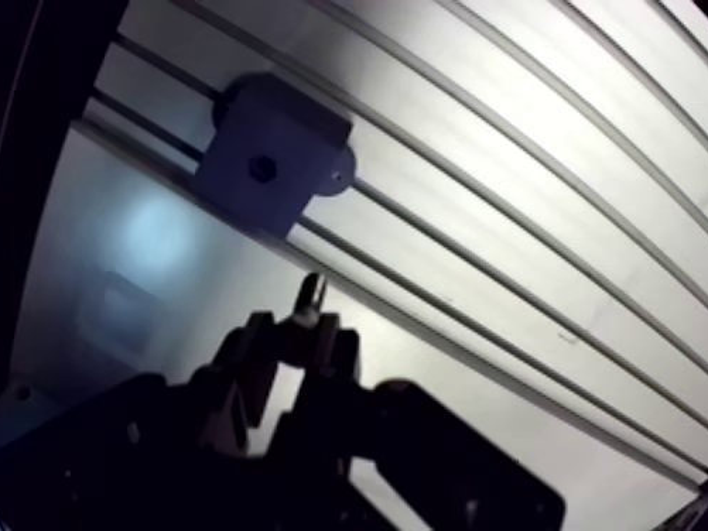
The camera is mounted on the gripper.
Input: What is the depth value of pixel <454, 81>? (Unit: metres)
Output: 0.36 metres.
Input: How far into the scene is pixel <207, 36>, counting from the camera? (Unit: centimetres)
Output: 36 centimetres.
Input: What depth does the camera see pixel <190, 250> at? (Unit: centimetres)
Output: 44 centimetres.
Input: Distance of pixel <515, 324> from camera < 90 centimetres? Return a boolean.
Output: True
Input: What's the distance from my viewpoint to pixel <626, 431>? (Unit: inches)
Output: 20 inches.
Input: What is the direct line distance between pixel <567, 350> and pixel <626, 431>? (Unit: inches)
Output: 6 inches.
